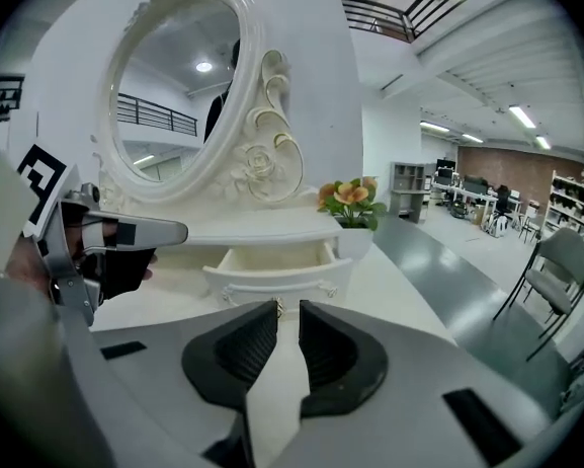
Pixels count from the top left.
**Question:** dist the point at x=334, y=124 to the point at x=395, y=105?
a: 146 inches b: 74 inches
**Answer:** a: 146 inches

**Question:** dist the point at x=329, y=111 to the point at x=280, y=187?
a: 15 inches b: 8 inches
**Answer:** b: 8 inches

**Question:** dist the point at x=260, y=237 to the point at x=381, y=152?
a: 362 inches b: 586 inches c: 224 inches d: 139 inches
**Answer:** d: 139 inches

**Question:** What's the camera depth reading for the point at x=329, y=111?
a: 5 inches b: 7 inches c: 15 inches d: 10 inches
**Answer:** d: 10 inches

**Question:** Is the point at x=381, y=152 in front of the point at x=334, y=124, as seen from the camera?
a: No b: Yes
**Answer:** a: No

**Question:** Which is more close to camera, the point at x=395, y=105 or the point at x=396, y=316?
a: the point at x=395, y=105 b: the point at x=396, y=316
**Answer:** b: the point at x=396, y=316

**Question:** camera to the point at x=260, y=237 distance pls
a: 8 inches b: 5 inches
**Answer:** a: 8 inches

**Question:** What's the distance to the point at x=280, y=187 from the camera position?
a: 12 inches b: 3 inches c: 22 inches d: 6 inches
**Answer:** a: 12 inches

